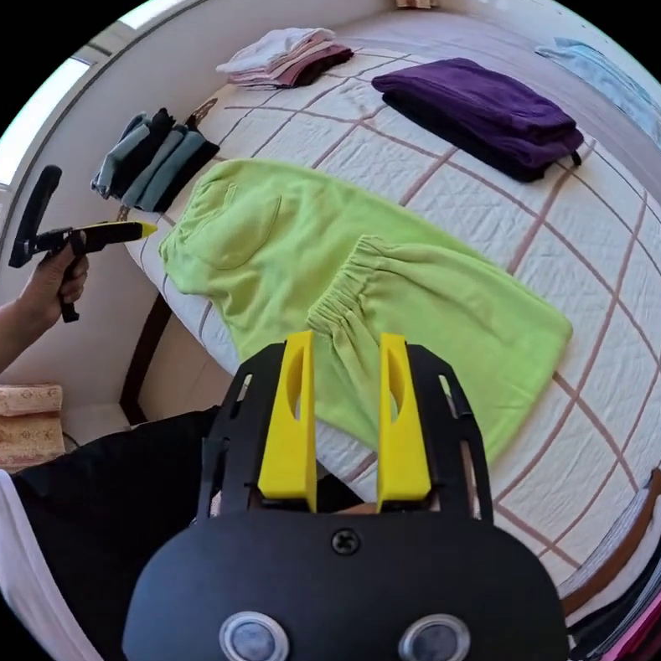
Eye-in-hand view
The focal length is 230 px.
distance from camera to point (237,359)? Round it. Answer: Relative to the camera, point (237,359) sits at a depth of 28 cm.
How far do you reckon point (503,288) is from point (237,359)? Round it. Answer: Point (237,359) lies at a distance from point (503,288) of about 31 cm.
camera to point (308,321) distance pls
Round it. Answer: The scene depth at point (308,321) is 24 cm.
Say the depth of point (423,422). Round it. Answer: The camera sees point (423,422) at a depth of 7 cm.
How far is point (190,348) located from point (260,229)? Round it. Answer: Between point (190,348) and point (260,229), the distance is 97 cm.
